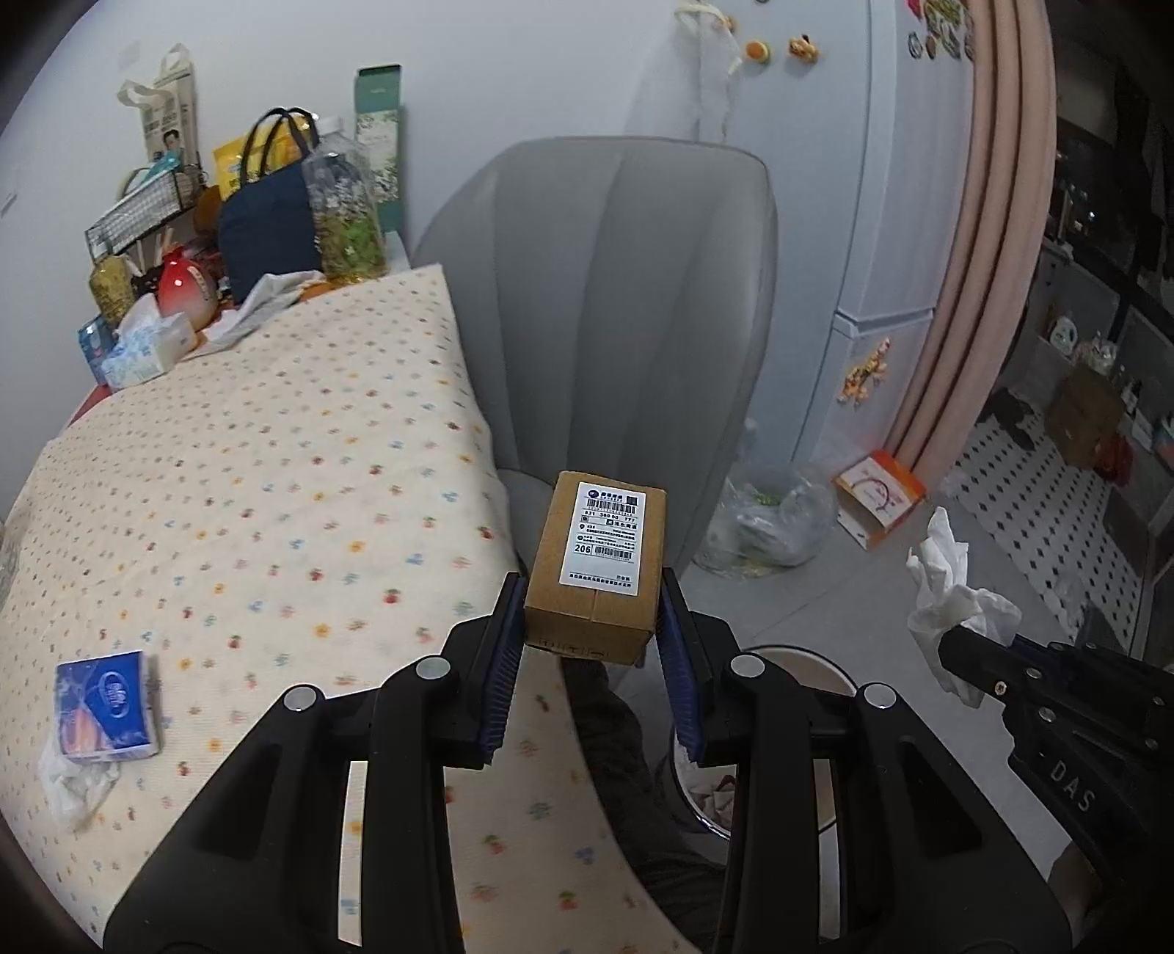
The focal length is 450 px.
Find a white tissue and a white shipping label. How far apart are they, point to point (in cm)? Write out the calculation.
White tissue: pixel (931, 621), depth ~ 13.9 cm
White shipping label: pixel (601, 558), depth ~ 11.1 cm
Difference across the image ~ 14.5 cm
Depth difference = 13.9 - 11.1 = 2.8 cm
Total distance = sqrt(difference across the image**2 + depth difference**2) = sqrt(14.5**2 + 2.8**2) = 14.8 cm
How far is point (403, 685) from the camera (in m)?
0.071
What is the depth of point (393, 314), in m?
0.398
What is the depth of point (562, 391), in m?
0.559
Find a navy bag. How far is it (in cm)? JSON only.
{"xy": [266, 220], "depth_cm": 42.9}
